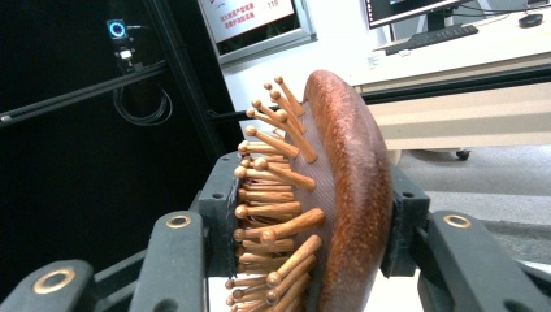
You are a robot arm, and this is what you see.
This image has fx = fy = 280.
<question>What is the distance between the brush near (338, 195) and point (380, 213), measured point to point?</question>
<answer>Looks like 0.4 inches.</answer>
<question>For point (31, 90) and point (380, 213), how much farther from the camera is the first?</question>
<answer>That's about 37.8 inches.</answer>
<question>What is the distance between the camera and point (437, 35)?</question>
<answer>The camera is 51.1 inches from point (437, 35).</answer>
